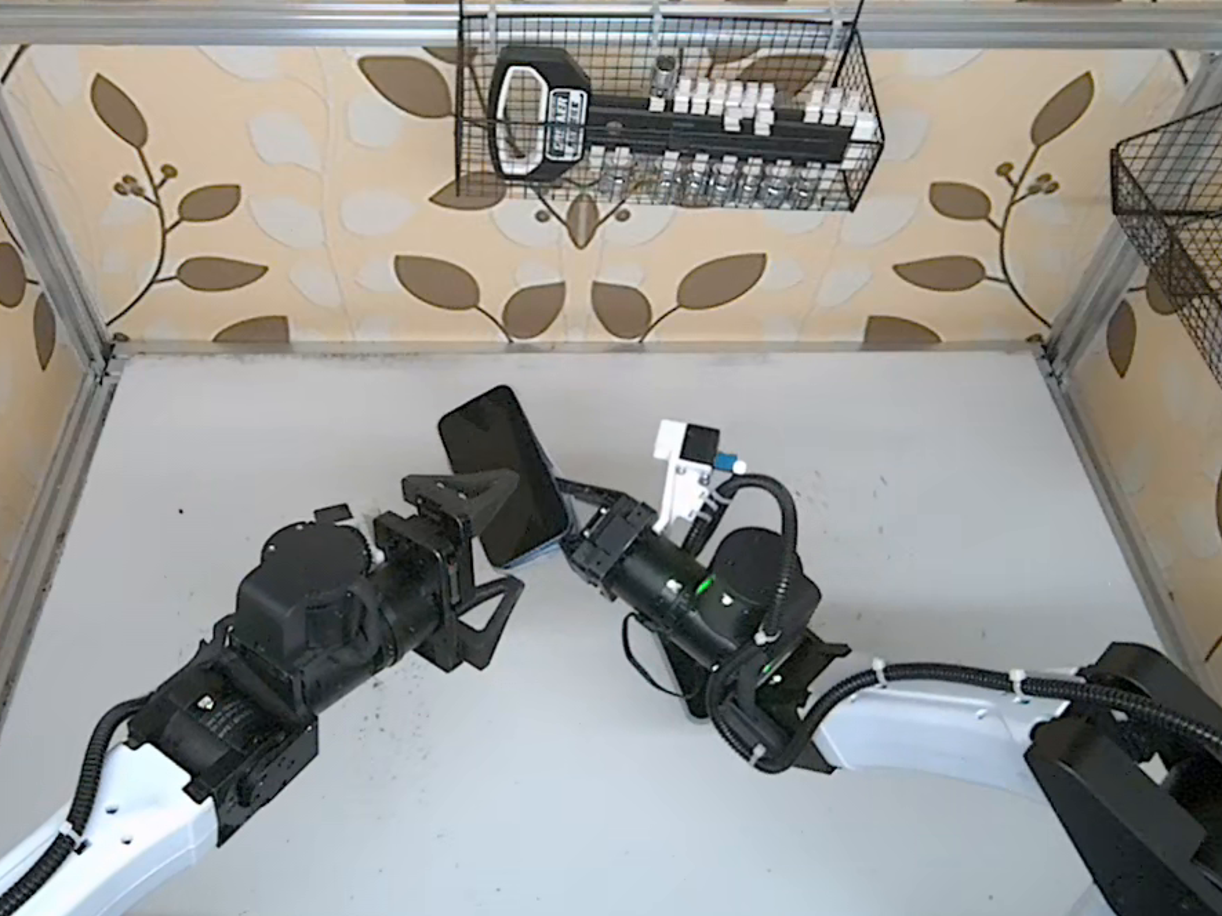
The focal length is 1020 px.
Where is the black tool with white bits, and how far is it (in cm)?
(695, 135), 83.9 cm
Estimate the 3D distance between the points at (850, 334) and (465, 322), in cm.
47.2
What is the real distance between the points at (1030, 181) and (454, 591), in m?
0.823
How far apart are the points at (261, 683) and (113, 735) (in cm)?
8.1
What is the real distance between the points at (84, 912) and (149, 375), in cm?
85.2
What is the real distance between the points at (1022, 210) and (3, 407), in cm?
111.5
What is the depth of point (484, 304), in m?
1.216
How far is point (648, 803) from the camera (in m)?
0.893
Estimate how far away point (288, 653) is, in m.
0.552
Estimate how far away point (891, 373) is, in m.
1.207
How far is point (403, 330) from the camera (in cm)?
124.5
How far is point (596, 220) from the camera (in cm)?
112.4
